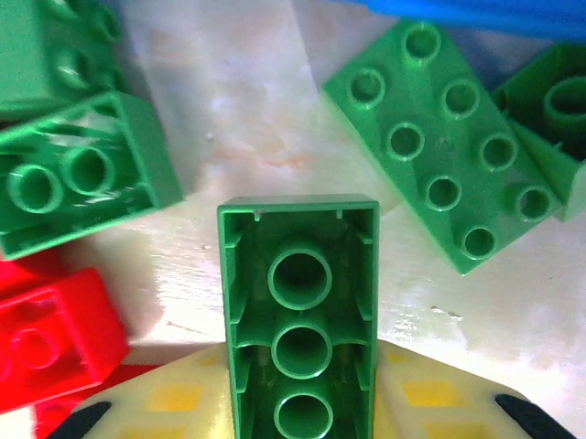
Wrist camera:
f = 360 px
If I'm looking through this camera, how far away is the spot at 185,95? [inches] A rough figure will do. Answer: 4
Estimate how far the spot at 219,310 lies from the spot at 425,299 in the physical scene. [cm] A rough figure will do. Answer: 7
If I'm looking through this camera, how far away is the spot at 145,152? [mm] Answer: 93
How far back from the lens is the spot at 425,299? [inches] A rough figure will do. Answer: 5
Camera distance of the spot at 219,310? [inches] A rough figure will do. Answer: 5
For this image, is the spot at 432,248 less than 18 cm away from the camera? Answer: Yes.
